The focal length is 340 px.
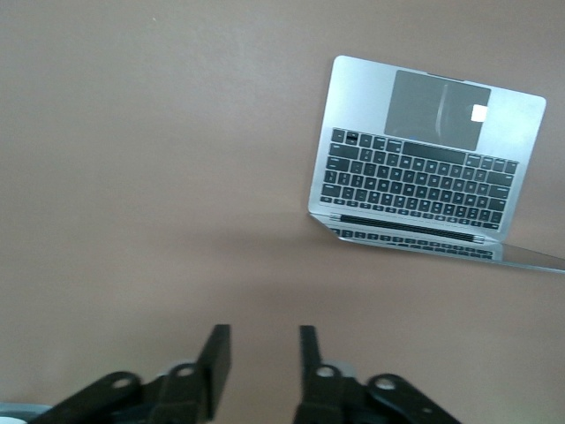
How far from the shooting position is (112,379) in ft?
0.358

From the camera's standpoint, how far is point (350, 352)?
0.530m

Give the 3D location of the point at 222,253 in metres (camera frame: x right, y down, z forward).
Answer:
(-0.090, 0.054, 0.486)

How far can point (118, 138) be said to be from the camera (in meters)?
0.445

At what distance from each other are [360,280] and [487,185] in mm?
227

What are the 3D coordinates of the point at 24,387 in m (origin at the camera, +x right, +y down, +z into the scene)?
(-0.389, 0.256, 0.507)

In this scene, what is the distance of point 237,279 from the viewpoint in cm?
49.5

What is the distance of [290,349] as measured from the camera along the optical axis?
522 millimetres

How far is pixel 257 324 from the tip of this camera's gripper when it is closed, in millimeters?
362

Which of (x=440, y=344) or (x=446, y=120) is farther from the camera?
(x=440, y=344)

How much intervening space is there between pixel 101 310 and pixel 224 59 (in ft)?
1.277

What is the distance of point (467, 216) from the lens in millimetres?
494

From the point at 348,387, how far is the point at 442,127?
43.7 cm

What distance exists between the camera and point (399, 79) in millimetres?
447

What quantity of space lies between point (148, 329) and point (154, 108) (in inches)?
12.40

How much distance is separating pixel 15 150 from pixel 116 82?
0.527 feet

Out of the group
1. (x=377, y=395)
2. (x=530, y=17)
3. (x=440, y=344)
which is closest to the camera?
(x=377, y=395)

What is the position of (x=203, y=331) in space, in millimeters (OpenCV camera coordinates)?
(-122, 172, 508)

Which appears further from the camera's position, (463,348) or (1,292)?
(463,348)

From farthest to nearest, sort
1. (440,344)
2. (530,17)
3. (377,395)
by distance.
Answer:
(440,344)
(530,17)
(377,395)

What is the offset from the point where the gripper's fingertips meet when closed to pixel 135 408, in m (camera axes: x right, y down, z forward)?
(-0.036, -0.003, -0.059)

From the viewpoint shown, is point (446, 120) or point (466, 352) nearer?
point (446, 120)

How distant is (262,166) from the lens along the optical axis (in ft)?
1.526

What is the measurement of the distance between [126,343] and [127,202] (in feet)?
0.694

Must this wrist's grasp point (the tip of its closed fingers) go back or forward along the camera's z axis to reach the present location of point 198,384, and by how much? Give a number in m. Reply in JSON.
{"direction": "back", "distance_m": 0.052}

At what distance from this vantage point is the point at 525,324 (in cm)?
54.1

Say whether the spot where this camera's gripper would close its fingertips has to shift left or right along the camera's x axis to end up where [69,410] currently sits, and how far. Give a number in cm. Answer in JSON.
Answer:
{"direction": "left", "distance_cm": 5.0}
